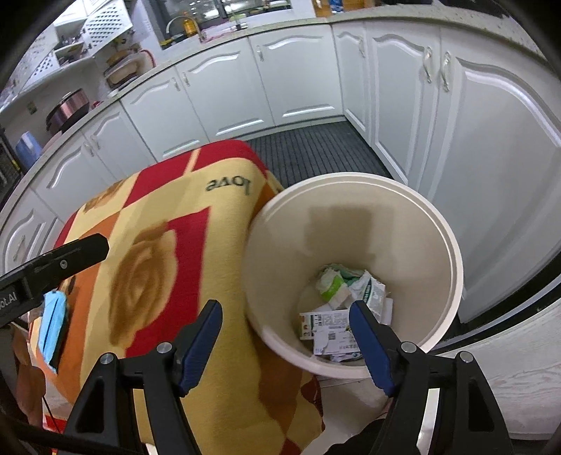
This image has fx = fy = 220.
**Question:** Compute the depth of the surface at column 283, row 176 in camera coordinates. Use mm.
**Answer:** 1036

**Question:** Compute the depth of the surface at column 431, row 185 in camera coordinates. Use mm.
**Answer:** 527

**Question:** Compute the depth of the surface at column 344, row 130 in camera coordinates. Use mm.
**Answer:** 1176

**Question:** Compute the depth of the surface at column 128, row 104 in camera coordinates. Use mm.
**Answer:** 908

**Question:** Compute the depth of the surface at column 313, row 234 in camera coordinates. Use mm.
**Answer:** 367

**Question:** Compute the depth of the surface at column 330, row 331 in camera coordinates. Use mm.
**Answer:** 342

